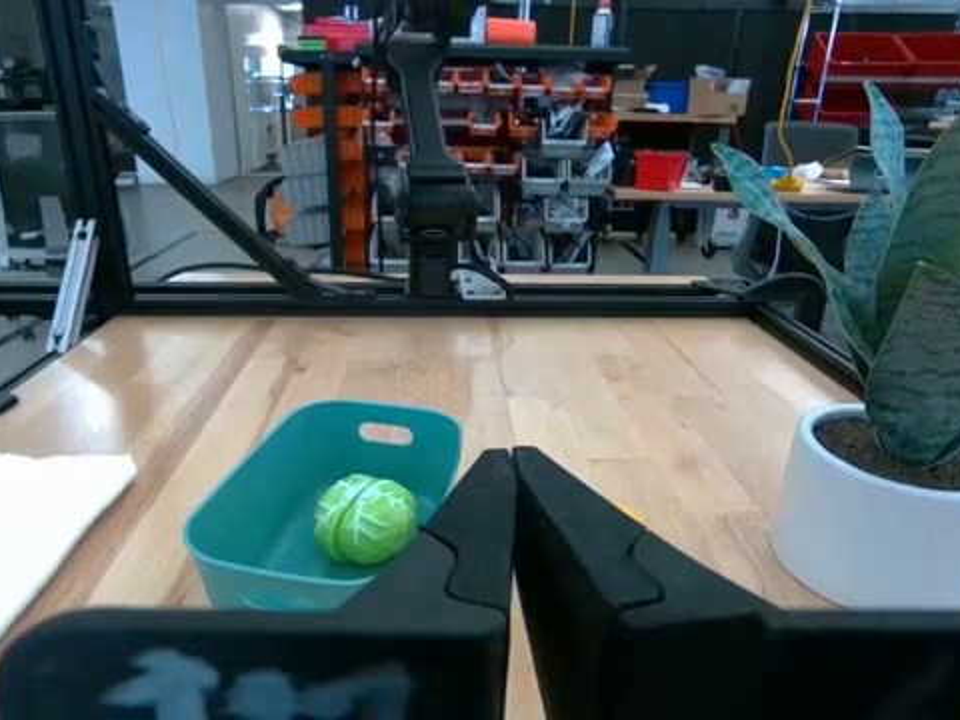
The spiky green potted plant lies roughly 10.6 inches from the fingertips.
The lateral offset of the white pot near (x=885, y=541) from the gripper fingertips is 7.6 inches right.
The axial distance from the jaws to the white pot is 6.2 inches.
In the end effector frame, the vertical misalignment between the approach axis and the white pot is 5.1 inches down.
